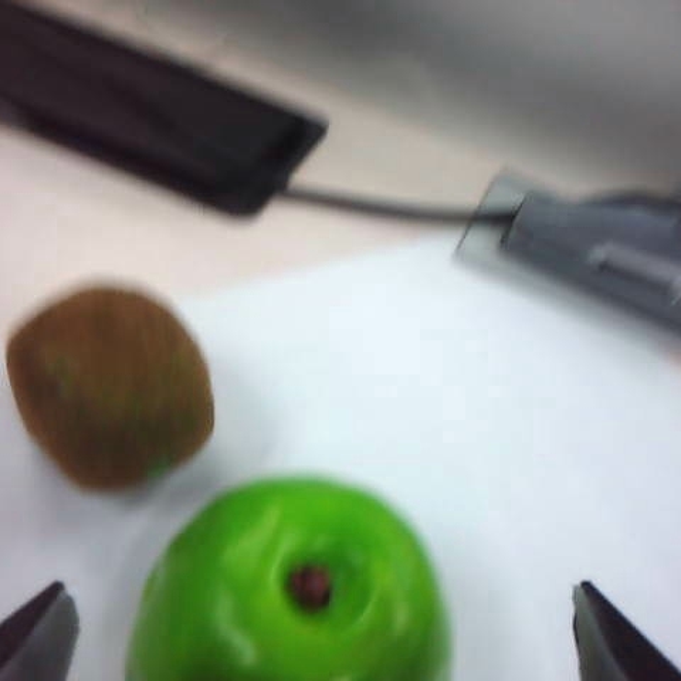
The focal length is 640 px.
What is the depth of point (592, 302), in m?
0.331
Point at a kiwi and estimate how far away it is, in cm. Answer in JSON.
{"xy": [108, 382], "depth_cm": 18.7}
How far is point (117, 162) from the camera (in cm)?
32.2
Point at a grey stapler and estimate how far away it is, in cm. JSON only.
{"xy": [657, 268], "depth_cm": 32.2}
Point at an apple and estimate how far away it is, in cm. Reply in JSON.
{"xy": [291, 589], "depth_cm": 13.5}
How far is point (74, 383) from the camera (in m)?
0.187
